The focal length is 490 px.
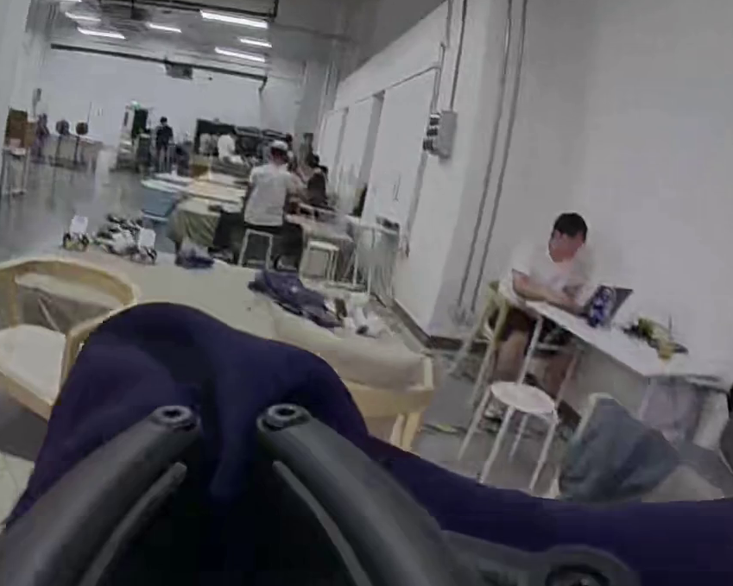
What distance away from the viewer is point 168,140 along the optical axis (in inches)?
262.92

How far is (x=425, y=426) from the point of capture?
2691 millimetres

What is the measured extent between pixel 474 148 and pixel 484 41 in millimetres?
840

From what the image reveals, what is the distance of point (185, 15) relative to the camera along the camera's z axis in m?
6.309

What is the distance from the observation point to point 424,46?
474.2 cm

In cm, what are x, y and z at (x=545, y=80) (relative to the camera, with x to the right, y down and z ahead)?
(148.8, -155.6, 353.2)

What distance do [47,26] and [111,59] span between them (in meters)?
1.370

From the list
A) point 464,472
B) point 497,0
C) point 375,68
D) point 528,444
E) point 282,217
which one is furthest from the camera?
point 375,68

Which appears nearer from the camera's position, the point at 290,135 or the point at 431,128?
the point at 431,128

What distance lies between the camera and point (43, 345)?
145.3cm

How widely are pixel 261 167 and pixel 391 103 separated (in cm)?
204.2

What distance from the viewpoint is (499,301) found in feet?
10.242

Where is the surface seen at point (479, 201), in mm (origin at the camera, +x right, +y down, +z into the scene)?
(883, -663, 3722)

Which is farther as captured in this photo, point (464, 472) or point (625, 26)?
point (625, 26)

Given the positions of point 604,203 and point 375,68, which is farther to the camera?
point 375,68

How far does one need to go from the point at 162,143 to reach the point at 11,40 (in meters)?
4.287

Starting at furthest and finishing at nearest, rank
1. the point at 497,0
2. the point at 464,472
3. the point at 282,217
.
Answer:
the point at 282,217, the point at 497,0, the point at 464,472

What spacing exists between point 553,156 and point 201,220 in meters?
3.473

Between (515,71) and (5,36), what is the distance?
3820 millimetres

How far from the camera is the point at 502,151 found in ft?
11.950

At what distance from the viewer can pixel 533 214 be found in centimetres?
378.2

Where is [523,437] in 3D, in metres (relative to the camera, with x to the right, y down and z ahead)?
(0.940, 0.854, 2.803)

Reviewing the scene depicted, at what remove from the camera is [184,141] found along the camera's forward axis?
6.794 meters
